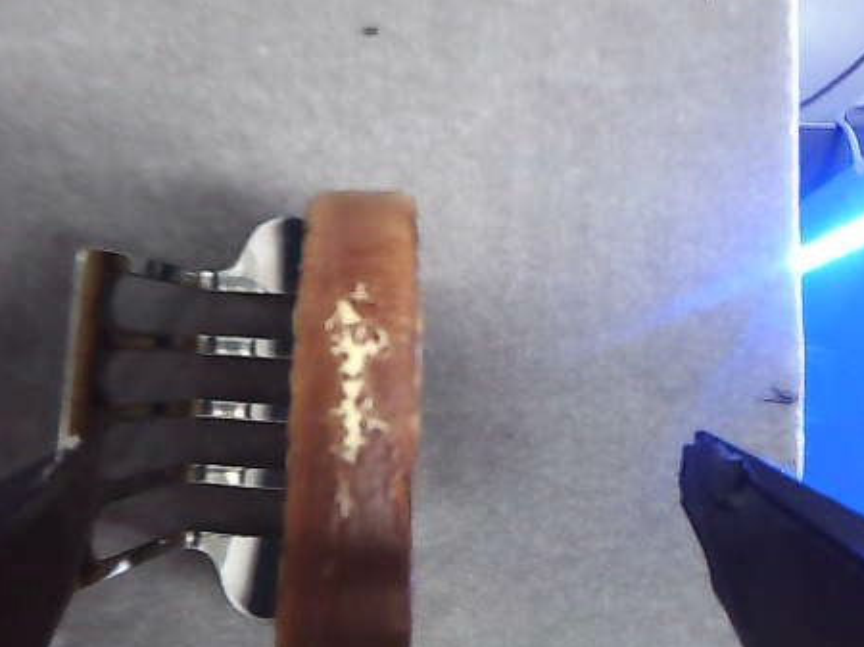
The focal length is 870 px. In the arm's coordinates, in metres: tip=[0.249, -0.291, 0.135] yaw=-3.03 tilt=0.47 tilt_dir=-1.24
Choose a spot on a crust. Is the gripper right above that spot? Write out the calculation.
Crust: at (352, 463)
Going straight down, the gripper lands at: (394, 465)
Gap right in the image ≈ -0.003 m
Gap up in the image ≈ 0.002 m
Image right, in the arm's axes = (cos(yaw), sin(yaw)) = (cos(-3.03), sin(-3.03)) = (-0.994, -0.111)
Image up, in the arm's axes = (-sin(yaw), cos(yaw)) = (0.111, -0.994)
Move = gap right * image right + gap up * image up = -0.003 * (-0.994, -0.111) + 0.002 * (0.111, -0.994) = (0.003, -0.002) m
New position = tip + move = (0.249, -0.291) + (0.003, -0.002) = (0.252, -0.293) m
Distance to move = sqrt(0.003^2 + (-0.002)^2) = 0.004 m
Lined up (within 0.02 m)? 0.004 < 0.02, so yes
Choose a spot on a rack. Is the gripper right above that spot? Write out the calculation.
Rack: at (179, 406)
Going straight down, the gripper lands at: (394, 465)
Gap right in the image ≈ -0.078 m
Gap up in the image ≈ 0.006 m
Image right, in the arm's axes = (cos(yaw), sin(yaw)) = (cos(-3.03), sin(-3.03)) = (-0.994, -0.111)
Image up, in the arm's axes = (-sin(yaw), cos(yaw)) = (0.111, -0.994)
Move = gap right * image right + gap up * image up = -0.078 * (-0.994, -0.111) + 0.006 * (0.111, -0.994) = (0.078, 0.003) m
New position = tip + move = (0.249, -0.291) + (0.078, 0.003) = (0.327, -0.288) m
Distance to move = sqrt(0.078^2 + 0.003^2) = 0.078 m
Lined up (within 0.02 m)? 0.078 >= 0.02, so no
